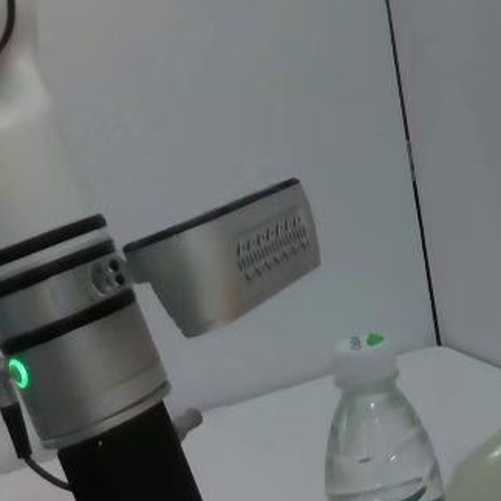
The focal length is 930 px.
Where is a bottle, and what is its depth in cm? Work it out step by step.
Position in the image: (382, 469)
Edge pixels: (328, 444), (428, 434)
Apparent size = sqrt((428 - 328)^2 + (444 - 434)^2) = 100 px
Real size: about 5.1 cm
Distance = focal length * real size / apparent size = 930 * 5.1 / 100 = 47.4 cm
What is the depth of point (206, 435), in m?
0.870
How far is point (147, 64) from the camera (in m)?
0.894
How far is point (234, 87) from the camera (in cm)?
93.0
